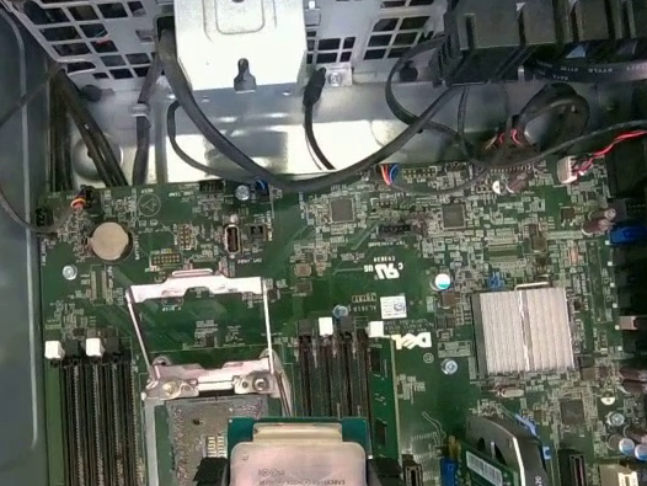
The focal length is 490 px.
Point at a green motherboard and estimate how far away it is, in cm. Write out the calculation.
Location: (373, 270)
Opposite edges: (46, 368), (623, 339)
Apparent size = sqrt((623 - 46)^2 + (368 - 339)^2) = 578 px
Actual size: about 30.0 cm
Distance = focal length * actual size / apparent size = 490 * 30.0 / 578 = 25.4 cm
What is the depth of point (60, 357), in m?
0.242
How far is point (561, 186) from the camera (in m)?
0.257
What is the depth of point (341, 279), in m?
0.256
